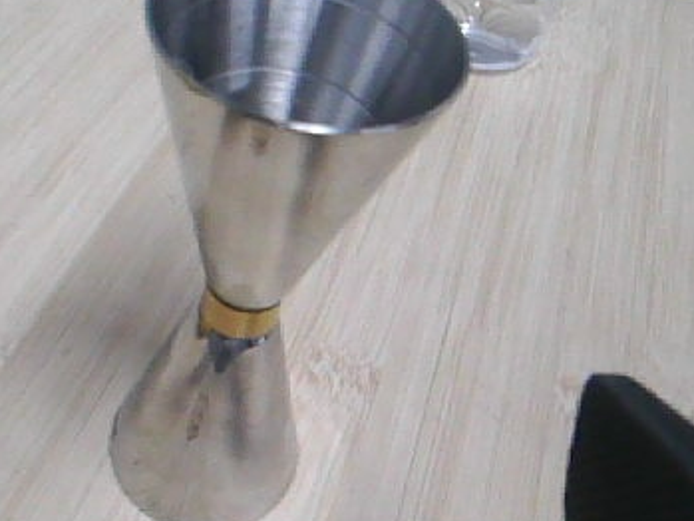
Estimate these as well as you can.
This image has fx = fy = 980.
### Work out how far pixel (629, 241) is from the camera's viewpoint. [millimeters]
Somewhere near 295 millimeters.

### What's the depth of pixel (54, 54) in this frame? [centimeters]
Somewhere near 29.7 centimeters.

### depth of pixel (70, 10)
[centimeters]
31.4 centimeters.

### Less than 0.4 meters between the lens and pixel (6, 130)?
yes

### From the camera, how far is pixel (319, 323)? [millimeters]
Estimated at 250 millimeters.

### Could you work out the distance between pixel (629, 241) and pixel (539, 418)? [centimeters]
My estimate is 7.4 centimeters.

